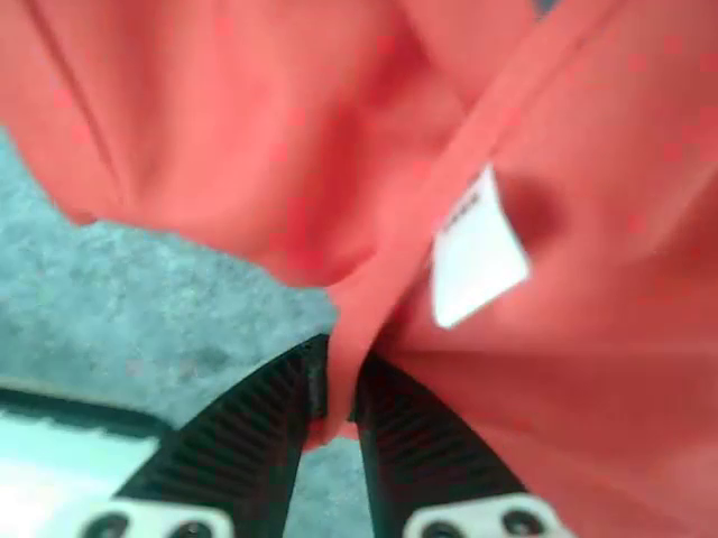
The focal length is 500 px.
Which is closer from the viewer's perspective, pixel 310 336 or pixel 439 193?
pixel 439 193

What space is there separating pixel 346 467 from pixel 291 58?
0.109 metres

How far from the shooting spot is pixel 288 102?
0.270ft

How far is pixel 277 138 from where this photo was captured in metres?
0.085

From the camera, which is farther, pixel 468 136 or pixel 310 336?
pixel 310 336

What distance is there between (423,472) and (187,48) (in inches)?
3.18

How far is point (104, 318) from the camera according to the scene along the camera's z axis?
0.406 ft

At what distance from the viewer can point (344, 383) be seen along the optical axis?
11.6 centimetres

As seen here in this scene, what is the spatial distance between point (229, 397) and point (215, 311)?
2.3 centimetres

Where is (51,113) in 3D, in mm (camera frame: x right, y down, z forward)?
(-57, -28, 90)

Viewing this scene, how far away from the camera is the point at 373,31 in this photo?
0.078 meters

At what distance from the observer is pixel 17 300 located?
0.124 m

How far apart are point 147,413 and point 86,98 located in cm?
9.0

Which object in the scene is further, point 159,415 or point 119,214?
point 159,415

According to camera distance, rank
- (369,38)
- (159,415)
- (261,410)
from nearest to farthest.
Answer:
(369,38) < (261,410) < (159,415)

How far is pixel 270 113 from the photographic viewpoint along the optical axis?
84 mm

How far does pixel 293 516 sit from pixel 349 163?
0.392ft

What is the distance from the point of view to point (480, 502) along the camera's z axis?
0.076 m

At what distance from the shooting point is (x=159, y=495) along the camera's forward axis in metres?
0.079

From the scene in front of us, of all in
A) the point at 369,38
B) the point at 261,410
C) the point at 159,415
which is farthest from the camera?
the point at 159,415

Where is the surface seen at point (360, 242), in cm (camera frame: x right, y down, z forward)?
(-0.2, -0.5, 9.8)

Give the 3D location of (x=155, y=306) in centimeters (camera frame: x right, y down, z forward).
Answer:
(-5.0, 0.9, 11.9)

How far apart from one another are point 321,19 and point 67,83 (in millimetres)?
45
